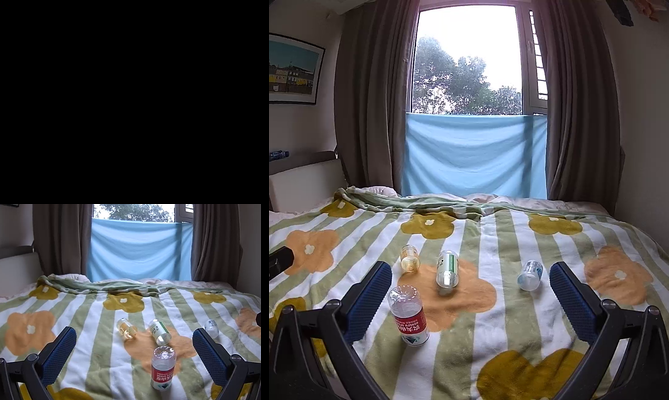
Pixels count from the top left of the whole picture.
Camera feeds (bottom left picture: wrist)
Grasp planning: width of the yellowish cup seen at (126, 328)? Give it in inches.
~2.4 inches
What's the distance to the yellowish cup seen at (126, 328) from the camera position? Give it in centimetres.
~55.8 centimetres
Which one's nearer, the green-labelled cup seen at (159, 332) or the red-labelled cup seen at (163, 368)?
The red-labelled cup
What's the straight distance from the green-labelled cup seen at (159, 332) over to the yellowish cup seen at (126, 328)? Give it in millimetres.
~137 millimetres
